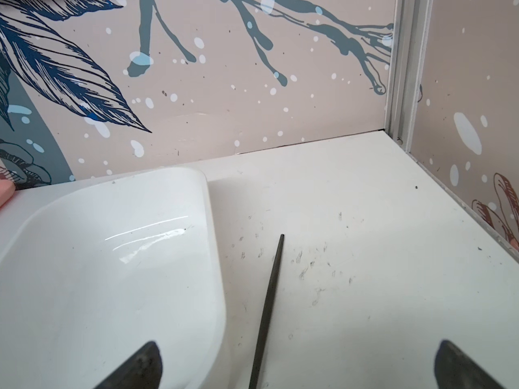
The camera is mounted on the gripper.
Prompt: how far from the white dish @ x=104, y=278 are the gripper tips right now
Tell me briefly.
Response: Distance from the fingertips to the white dish @ x=104, y=278: 263 mm.

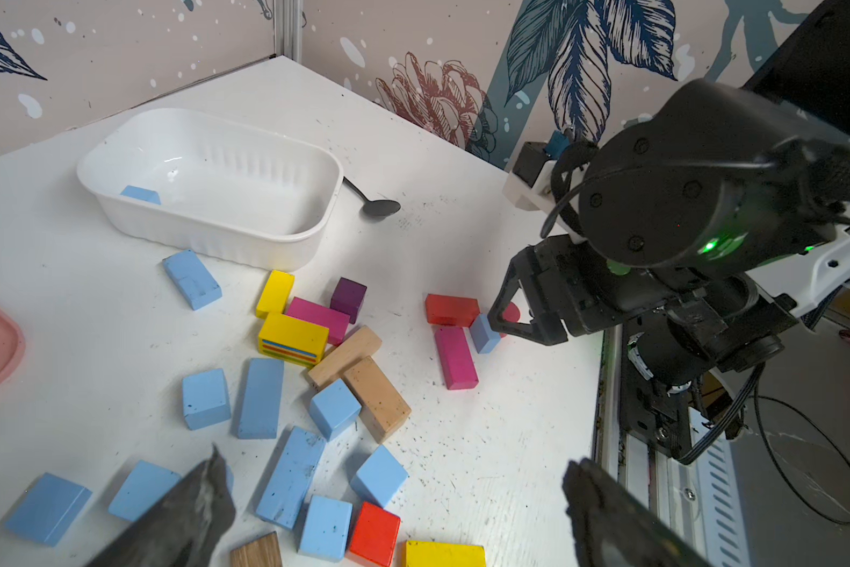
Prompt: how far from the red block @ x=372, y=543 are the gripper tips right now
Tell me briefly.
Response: Distance from the fingertips to the red block @ x=372, y=543: 192 mm.

